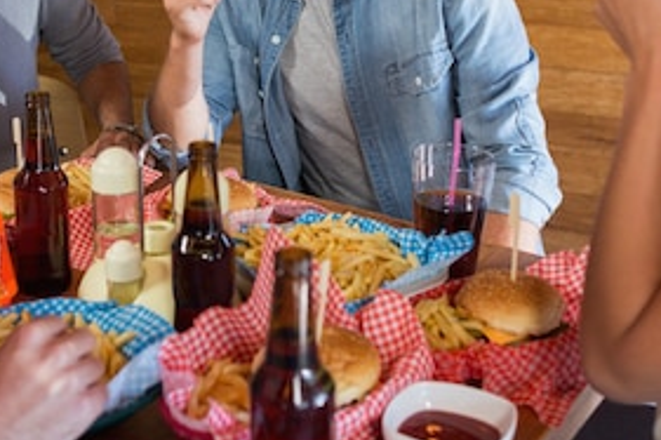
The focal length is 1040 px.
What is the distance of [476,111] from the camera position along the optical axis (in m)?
2.11

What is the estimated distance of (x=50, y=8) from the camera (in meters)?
2.37

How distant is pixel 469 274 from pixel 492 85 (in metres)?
0.67

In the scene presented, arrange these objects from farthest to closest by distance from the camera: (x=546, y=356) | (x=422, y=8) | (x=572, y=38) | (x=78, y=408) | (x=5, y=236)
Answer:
(x=572, y=38), (x=422, y=8), (x=5, y=236), (x=546, y=356), (x=78, y=408)

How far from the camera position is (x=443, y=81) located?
2.14 meters

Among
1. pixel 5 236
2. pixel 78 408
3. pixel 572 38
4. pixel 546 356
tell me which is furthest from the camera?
pixel 572 38

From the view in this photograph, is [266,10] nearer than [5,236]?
No

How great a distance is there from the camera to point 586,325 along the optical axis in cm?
116

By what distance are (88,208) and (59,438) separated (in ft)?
2.26

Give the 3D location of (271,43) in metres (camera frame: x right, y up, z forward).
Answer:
(-0.13, 0.38, 2.22)

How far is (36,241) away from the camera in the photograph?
147cm

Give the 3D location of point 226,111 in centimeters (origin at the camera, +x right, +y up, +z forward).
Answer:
(-23, 24, 228)

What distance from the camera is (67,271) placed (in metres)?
1.50

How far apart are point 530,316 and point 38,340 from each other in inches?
23.5

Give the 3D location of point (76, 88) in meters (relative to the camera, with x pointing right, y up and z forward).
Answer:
(-0.61, 0.32, 2.45)

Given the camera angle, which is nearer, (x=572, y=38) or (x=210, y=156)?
(x=210, y=156)

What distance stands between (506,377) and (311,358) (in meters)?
0.38

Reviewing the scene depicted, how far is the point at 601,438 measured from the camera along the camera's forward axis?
107 inches

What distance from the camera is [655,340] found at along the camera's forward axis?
107cm

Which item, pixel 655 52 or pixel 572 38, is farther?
pixel 572 38

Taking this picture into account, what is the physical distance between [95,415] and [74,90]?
1.49 m

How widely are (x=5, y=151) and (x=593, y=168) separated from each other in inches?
86.2

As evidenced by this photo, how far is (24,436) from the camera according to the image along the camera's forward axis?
97cm
